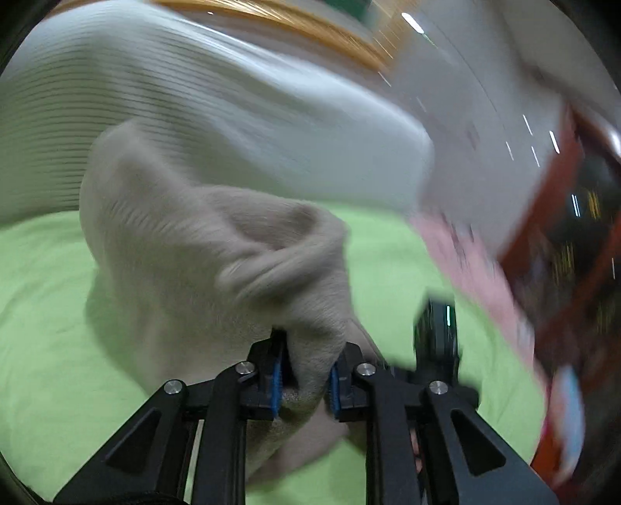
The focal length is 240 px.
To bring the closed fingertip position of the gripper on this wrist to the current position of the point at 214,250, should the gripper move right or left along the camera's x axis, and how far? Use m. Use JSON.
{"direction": "left", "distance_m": 0.039}

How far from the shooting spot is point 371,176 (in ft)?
1.946

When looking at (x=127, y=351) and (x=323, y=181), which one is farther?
(x=323, y=181)

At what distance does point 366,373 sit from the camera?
7.3cm

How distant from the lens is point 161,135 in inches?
11.43

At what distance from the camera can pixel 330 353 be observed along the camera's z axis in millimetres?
82

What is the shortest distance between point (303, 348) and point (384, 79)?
2.871ft

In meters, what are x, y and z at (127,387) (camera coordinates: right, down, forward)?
(-0.178, 0.128, 0.161)

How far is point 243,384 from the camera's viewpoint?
6.9 centimetres

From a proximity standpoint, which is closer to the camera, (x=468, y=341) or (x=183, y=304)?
(x=183, y=304)

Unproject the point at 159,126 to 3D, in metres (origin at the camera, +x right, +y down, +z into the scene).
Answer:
(-0.230, -0.207, 0.279)

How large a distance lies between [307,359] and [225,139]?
39.2cm

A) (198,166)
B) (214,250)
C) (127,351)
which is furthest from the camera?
(198,166)

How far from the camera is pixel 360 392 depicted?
0.068 meters

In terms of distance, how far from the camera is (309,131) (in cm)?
44.2

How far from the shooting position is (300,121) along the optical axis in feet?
1.380

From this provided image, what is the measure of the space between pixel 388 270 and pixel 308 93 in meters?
0.407

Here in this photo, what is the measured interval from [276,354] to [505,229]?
2141 millimetres

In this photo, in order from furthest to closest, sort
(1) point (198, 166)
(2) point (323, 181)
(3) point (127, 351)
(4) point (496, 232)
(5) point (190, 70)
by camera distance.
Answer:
(4) point (496, 232) → (2) point (323, 181) → (1) point (198, 166) → (5) point (190, 70) → (3) point (127, 351)

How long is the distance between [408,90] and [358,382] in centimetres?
100.1

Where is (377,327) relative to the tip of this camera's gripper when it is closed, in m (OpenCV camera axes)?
(0.114, 0.075, 0.233)

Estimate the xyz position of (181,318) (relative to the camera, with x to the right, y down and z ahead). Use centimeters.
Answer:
(-7.6, 3.6, 12.8)

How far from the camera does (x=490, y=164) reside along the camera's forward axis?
110.9cm

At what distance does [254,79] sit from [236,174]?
181mm

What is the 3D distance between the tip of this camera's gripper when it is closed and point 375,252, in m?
0.416

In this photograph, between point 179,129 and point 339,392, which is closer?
point 339,392

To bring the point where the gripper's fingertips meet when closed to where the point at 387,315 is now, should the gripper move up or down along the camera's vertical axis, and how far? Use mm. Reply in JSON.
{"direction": "down", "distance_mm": 64}
